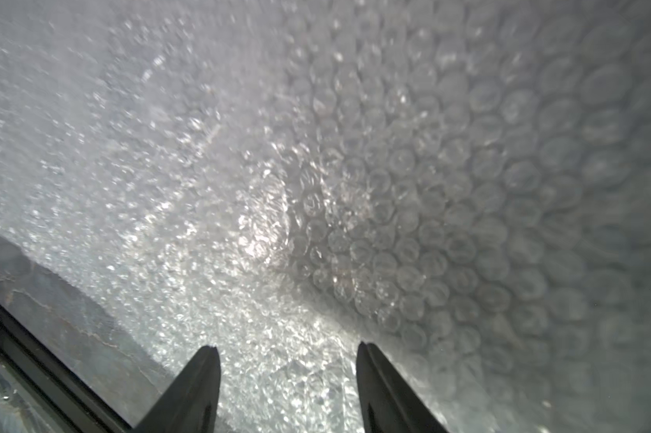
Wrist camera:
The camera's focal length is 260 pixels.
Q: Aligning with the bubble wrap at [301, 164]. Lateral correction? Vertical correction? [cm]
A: Right: 0.5 cm; up: 5.2 cm
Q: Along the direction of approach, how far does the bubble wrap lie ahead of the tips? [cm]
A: About 5.1 cm
